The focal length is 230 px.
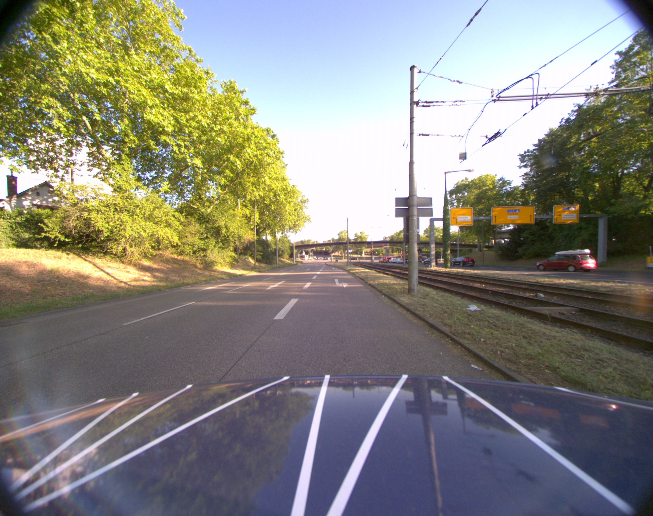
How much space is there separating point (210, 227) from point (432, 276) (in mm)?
23136

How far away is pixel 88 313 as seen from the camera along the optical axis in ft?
26.6

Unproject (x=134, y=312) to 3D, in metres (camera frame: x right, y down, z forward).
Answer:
(-6.69, 1.80, 7.92)

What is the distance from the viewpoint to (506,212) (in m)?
25.6

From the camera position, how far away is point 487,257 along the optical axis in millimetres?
47150

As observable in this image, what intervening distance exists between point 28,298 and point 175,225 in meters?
8.75

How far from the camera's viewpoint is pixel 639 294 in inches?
323

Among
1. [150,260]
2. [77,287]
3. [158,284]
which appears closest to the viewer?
[77,287]

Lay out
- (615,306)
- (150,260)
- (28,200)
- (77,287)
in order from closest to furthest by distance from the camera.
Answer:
(615,306) < (77,287) < (150,260) < (28,200)

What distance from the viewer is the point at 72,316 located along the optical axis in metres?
7.70

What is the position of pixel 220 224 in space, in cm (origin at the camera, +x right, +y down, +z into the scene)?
(-1138, -379, 2432)

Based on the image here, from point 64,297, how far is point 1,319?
342 centimetres

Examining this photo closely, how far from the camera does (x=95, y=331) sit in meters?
5.88

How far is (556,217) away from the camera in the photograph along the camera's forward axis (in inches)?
997

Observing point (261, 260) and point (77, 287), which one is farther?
point (261, 260)

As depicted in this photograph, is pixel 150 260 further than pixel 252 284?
Yes

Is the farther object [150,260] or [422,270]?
[422,270]

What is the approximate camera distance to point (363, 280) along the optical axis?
15.1 meters

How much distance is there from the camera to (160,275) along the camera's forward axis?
53.7ft

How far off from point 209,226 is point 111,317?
768 inches

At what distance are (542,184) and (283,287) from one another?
4239 cm

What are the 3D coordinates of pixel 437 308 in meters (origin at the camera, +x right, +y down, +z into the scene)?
(3.06, 1.33, 6.36)

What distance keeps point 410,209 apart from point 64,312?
1248cm
